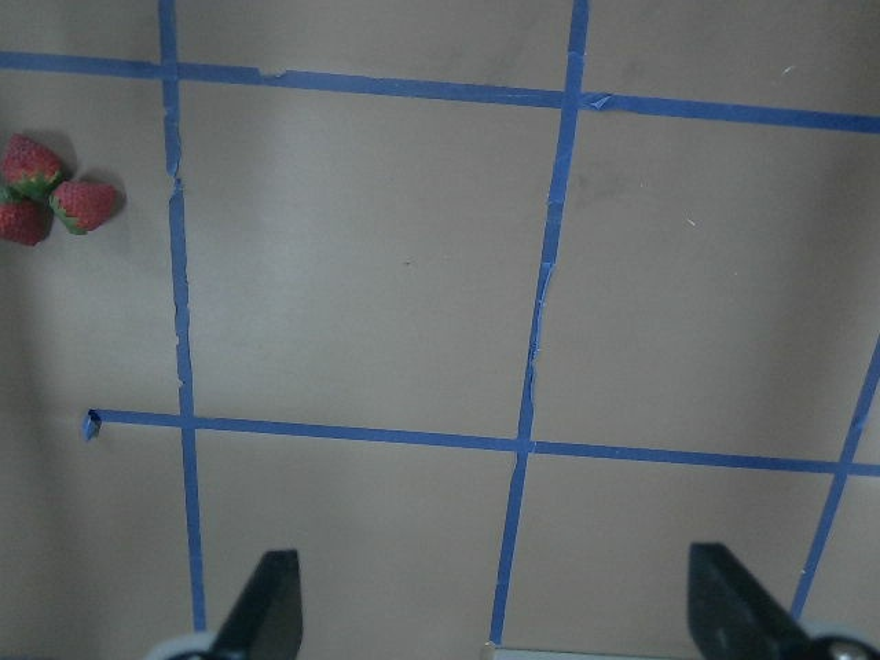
Depth aside, aligning with the strawberry at pixel (84, 205) needs a move of 9.1 inches to the left and 4.3 inches up.
The depth of the strawberry at pixel (84, 205) is 15.2 inches.
